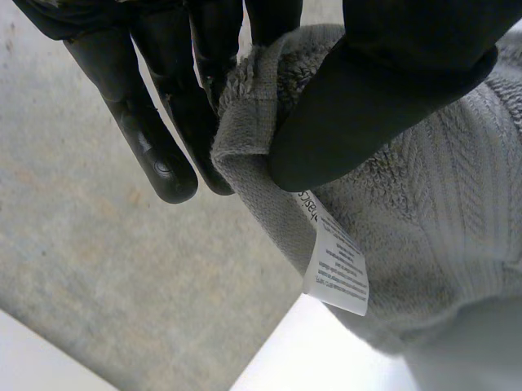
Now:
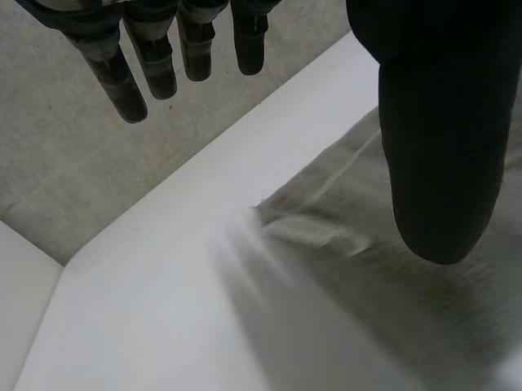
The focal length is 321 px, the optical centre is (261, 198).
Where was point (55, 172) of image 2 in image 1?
[180, 351]
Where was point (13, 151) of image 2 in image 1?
[147, 342]
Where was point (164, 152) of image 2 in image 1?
[264, 311]
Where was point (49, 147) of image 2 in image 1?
[173, 331]
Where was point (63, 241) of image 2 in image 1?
out of view
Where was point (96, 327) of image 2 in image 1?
out of view
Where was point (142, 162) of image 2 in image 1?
[247, 325]
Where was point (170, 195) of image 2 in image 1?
[281, 359]
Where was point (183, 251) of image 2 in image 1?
out of view
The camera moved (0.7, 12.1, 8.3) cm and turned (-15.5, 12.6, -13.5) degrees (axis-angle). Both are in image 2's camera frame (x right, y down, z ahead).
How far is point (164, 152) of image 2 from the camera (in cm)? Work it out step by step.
Match in image 1: (264, 311)
Lens distortion: small
Without the rotation = (264, 311) rotated by (15.5, -12.6, 13.5) degrees = (178, 212)
Shift in y = 212 − 152 = 60 px
Pixels from centre = 212 − 198 = 14 px
Depth = (focal length × move down − pixels from centre × move ahead) ÷ shift = (321 × 12.1 − 14 × 8.3) ÷ 60 = (3884.1 − 116.2) ÷ 60 = 3767.9 ÷ 60 = 62.8 cm
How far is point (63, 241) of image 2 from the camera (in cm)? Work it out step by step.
Match in image 1: out of view, so can't triangulate
Depth by eye ≈ 60.5 cm
